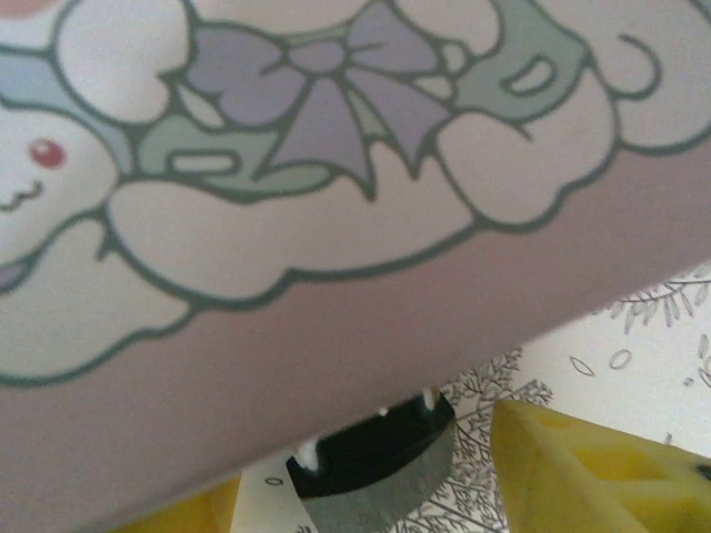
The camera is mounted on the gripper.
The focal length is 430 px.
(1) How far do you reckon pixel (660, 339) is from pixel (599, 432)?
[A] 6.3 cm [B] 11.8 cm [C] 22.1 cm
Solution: [A]
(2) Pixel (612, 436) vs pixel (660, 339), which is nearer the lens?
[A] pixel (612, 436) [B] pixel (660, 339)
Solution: [A]
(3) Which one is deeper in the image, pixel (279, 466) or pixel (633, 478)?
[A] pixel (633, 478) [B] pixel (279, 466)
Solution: [B]
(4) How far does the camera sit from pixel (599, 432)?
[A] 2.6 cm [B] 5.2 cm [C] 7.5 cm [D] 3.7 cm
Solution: [C]
